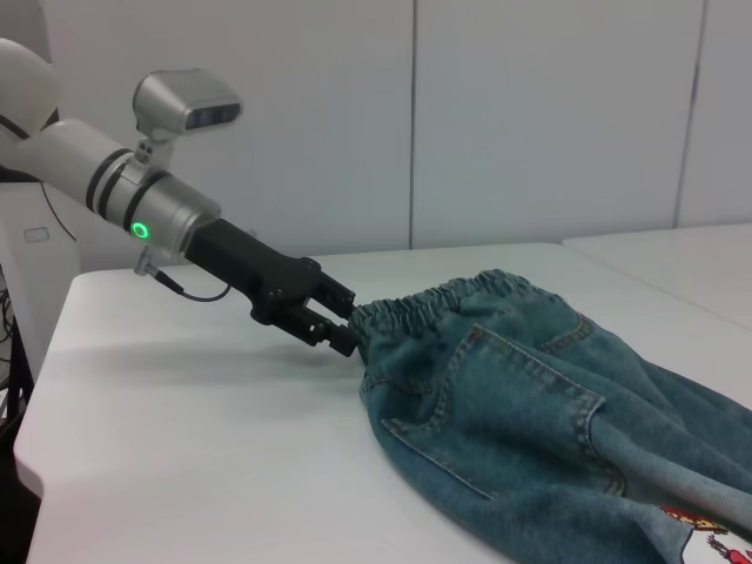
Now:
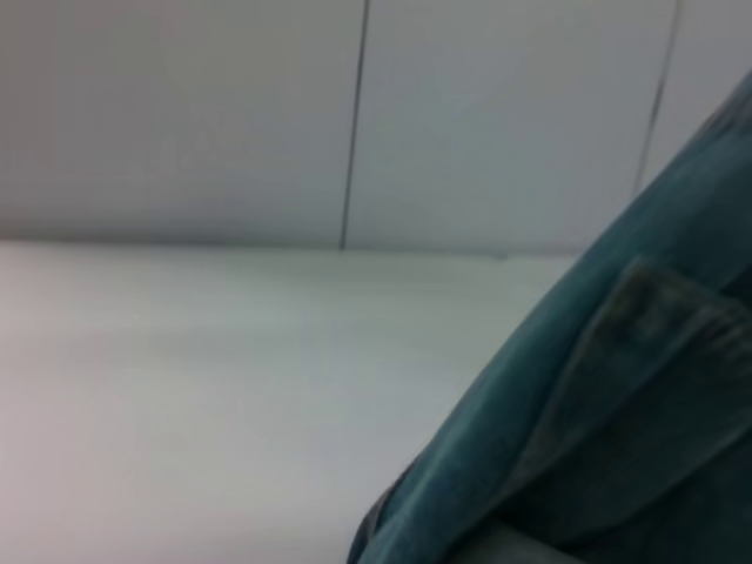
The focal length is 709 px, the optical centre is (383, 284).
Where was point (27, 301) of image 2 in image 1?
[154, 313]
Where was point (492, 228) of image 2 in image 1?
[551, 207]
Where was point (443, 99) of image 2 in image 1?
[494, 93]
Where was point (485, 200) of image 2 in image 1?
[542, 182]
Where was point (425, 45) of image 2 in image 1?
[473, 45]
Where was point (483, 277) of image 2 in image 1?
[546, 255]
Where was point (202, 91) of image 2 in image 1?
[277, 113]
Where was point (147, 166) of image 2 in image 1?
[235, 184]
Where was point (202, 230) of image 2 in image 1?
[287, 236]
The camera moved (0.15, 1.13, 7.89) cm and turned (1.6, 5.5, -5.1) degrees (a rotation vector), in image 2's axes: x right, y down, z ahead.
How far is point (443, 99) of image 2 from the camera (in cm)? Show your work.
Match in image 1: (494, 93)
Lens distortion: small
With the camera's turn undone = (494, 93) rotated by (-1.6, -5.5, 5.1) degrees = (440, 124)
Disparity in y = 124 - 99 = 25 px
Pixels from centre = 124 - 284 = -160 px
Depth = (focal length * move down - pixels from centre * move ahead) / disparity = (709 * 1.13 - (-160) * 7.89) / 25 = (801.17 - (-1262.4)) / 25 = 2063.57 / 25 = 82.5 cm
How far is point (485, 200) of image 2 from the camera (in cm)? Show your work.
Match in image 1: (542, 182)
Lens distortion: small
With the camera's turn undone = (542, 182) rotated by (-1.6, -5.5, 5.1) degrees = (479, 215)
Disparity in y = 215 - 200 = 15 px
Pixels from centre = 215 - 284 = -69 px
Depth = (focal length * move down - pixels from centre * move ahead) / disparity = (709 * 1.13 - (-69) * 7.89) / 15 = (801.17 - (-544.41)) / 15 = 1345.58 / 15 = 89.7 cm
